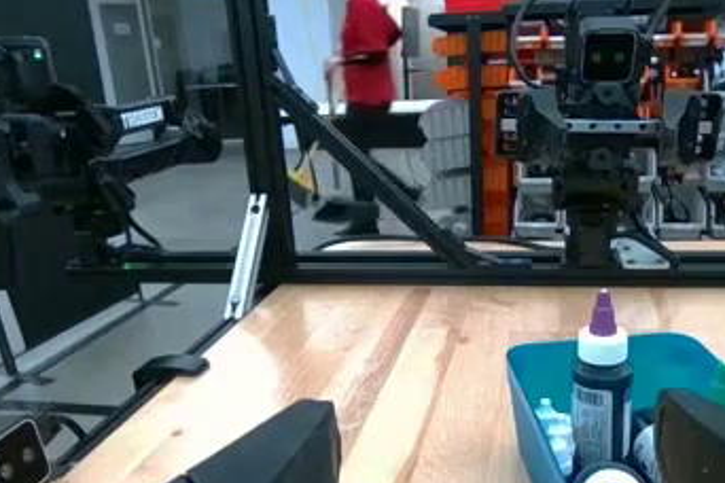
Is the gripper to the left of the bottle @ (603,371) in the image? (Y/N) Y
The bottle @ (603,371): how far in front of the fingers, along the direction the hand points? Around 207 mm forward.
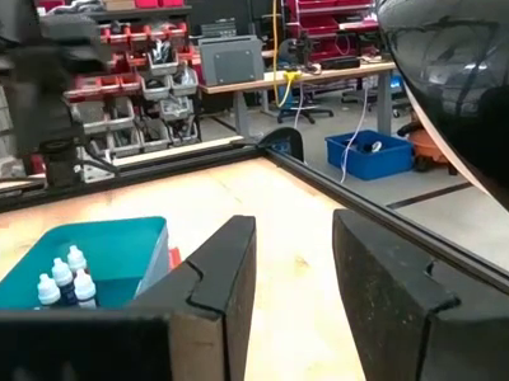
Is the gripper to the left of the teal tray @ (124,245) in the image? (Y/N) N
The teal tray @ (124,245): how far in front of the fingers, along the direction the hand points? Around 260 mm forward.
